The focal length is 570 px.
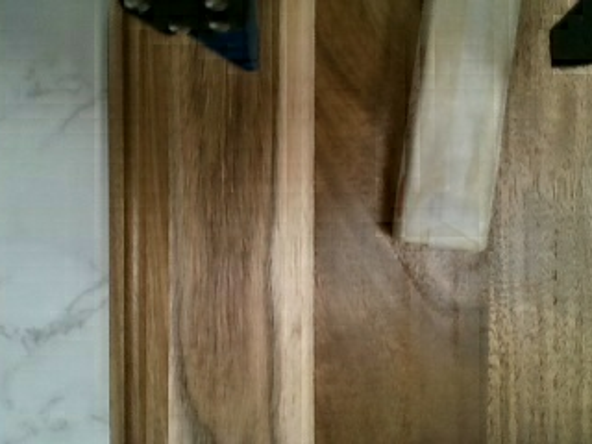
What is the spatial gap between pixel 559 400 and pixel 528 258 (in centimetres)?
6.1

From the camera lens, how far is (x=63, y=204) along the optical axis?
26.8 centimetres

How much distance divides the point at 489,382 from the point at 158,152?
17.3 cm

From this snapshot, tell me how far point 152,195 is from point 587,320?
0.629 feet

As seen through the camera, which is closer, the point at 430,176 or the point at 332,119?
the point at 430,176

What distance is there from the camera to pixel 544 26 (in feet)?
0.77

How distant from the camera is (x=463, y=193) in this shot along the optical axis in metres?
0.22

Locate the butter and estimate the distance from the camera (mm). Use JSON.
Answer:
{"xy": [454, 119], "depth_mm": 214}

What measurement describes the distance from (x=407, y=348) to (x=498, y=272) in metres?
0.05

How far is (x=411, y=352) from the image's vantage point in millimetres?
246

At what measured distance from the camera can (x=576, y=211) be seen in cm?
23.8

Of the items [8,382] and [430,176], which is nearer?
[430,176]

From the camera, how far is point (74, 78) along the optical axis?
0.868 ft

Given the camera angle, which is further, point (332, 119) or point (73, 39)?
point (73, 39)

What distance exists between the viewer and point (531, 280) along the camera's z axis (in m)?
0.24

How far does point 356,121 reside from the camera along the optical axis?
0.24 m

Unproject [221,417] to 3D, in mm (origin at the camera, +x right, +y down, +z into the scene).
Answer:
(-33, 86, 253)

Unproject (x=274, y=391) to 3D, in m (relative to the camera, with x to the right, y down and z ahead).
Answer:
(-0.009, 0.074, 0.251)
